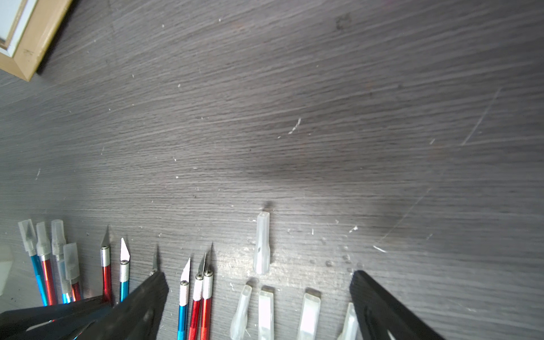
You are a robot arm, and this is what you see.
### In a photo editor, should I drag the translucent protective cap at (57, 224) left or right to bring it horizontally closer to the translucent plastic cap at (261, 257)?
right

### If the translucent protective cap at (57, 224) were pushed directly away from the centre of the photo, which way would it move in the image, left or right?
left

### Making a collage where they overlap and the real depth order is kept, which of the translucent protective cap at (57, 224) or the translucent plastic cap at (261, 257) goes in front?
the translucent plastic cap

